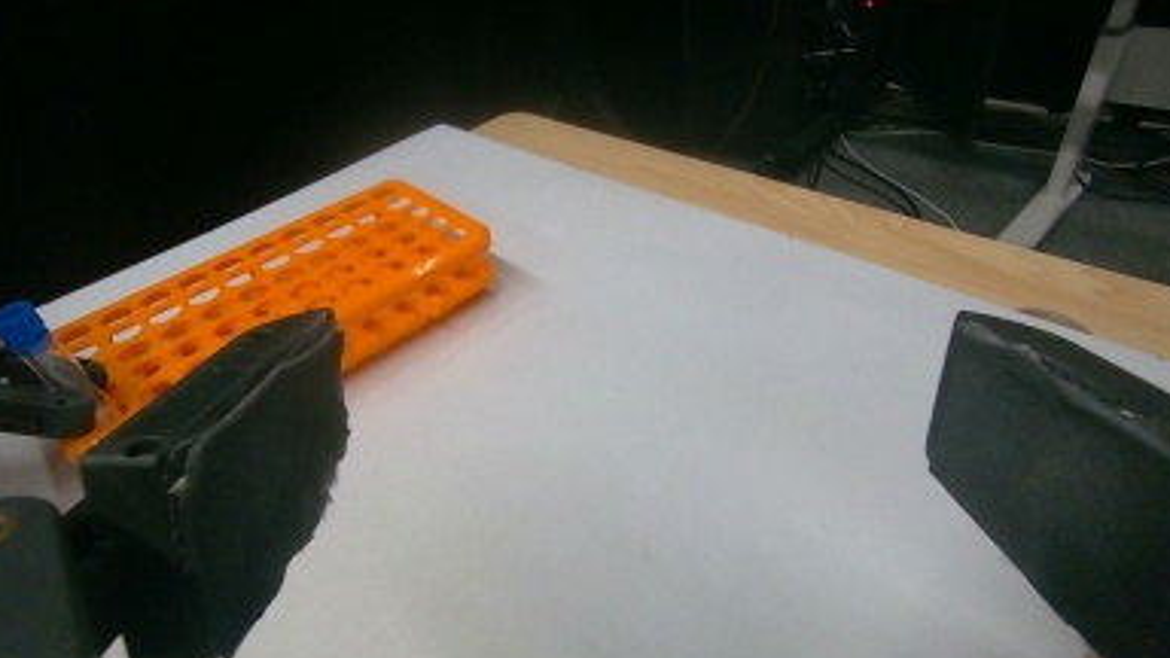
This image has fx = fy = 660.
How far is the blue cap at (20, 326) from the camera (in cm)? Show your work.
Actual size ≈ 2.3 cm
Edge pixels: (2, 309), (43, 349)
Apparent size = sqrt((43 - 2)^2 + (349 - 309)^2) = 57 px
Depth = focal length * actual size / apparent size = 660 * 2.3 / 57 = 26.6 cm
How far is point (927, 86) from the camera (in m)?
1.707
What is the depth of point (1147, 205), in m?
1.467
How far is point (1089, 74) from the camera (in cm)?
132.6
